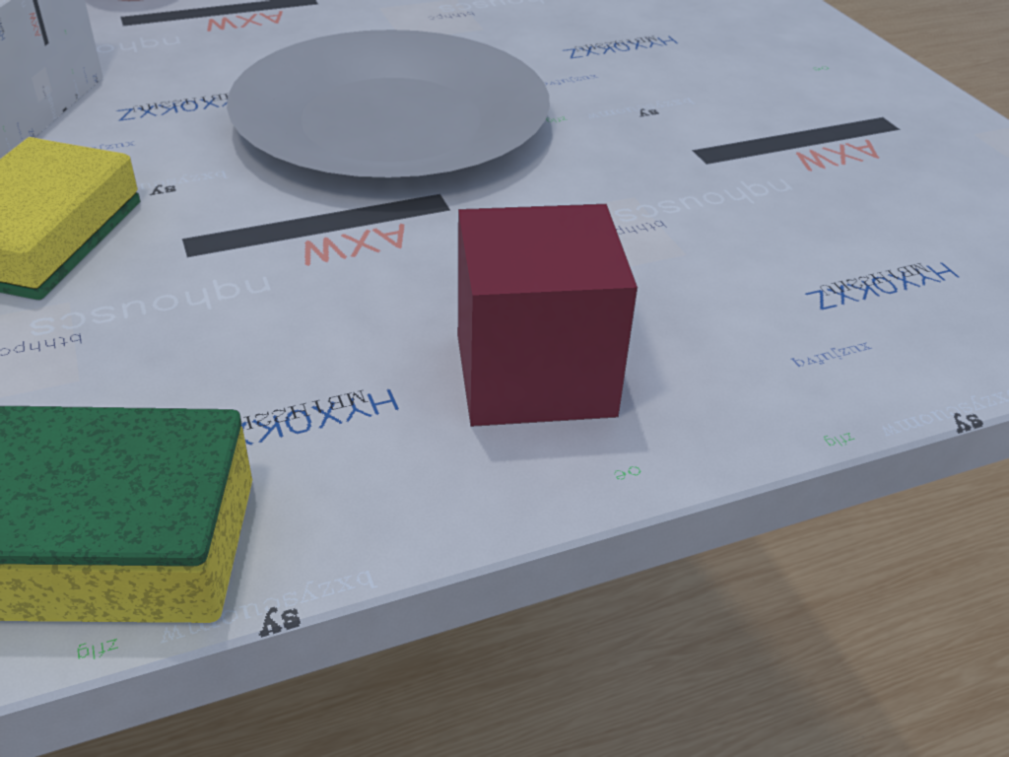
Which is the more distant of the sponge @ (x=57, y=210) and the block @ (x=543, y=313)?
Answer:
The sponge.
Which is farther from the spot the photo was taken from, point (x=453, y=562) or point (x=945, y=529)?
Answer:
Point (x=945, y=529).
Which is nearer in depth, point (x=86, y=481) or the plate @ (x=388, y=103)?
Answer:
Point (x=86, y=481).
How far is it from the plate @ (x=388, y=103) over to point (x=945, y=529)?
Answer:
~1058 mm.
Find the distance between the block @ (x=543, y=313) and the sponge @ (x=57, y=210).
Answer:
~236 mm.
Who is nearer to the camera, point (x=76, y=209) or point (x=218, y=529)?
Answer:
Point (x=218, y=529).
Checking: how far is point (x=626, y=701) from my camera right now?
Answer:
~1145 mm.
